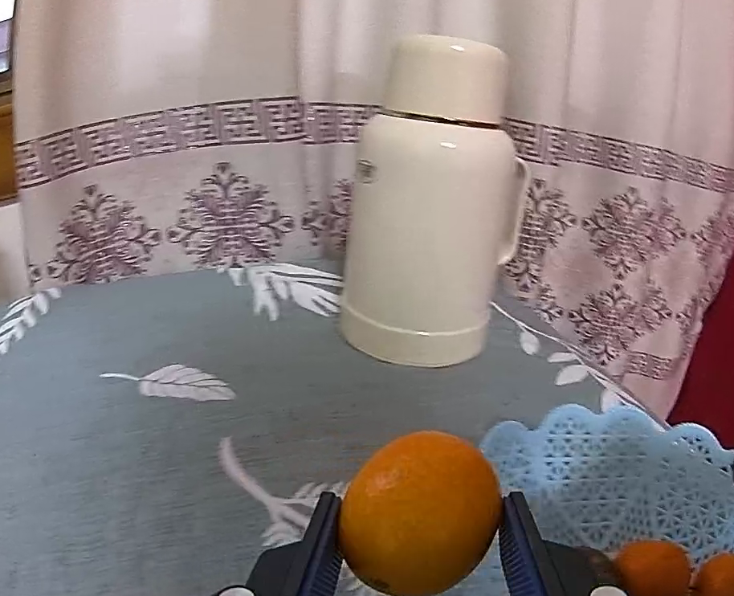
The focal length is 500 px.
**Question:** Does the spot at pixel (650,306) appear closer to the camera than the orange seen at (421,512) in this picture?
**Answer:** no

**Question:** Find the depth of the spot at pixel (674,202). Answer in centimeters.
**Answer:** about 75cm

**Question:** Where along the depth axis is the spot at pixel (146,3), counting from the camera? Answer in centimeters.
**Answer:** about 43cm

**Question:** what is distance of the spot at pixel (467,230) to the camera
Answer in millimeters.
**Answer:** about 349mm

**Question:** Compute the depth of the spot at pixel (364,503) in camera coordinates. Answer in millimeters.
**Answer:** about 103mm

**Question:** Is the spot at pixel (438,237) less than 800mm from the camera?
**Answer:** yes

